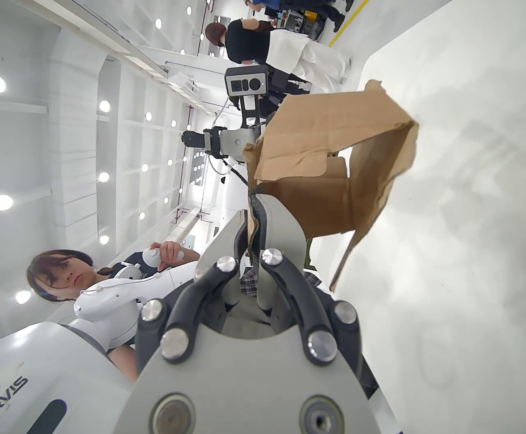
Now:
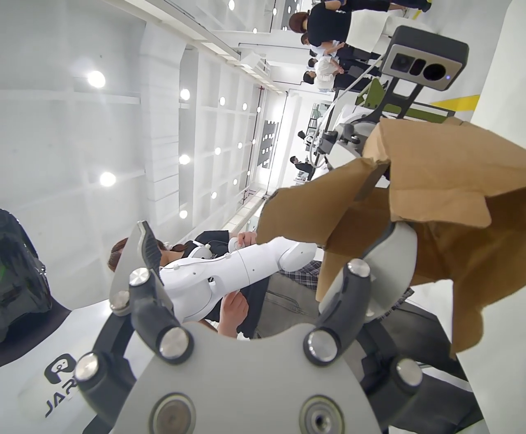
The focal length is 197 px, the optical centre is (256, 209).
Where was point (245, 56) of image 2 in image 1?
[173, 74]
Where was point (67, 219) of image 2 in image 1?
out of view
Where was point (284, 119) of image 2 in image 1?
hidden
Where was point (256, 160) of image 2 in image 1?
[188, 177]
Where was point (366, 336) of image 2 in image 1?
on the gripper
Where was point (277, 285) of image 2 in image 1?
hidden
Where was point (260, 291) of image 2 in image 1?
hidden
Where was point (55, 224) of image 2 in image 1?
out of view
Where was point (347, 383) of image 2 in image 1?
on the gripper
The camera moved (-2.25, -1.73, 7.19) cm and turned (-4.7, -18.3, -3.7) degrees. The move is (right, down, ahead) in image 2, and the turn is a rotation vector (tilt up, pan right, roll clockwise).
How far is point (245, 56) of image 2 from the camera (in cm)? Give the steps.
Same point in image 1: (173, 74)
Lens distortion: too large to triangulate
Estimated depth ≈ 423.1 cm
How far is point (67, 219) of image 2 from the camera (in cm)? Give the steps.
Same point in image 1: out of view, so can't triangulate
Estimated depth ≈ 302.8 cm
